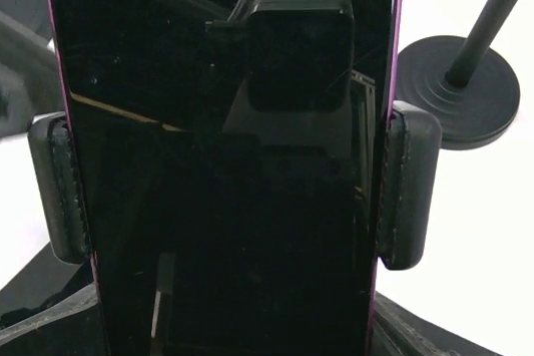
The separation between the fingertips and the gooseneck stand at <458, 82> measures 310 mm.
The separation between the fingertips and the phone at <227, 97> measures 82 mm.
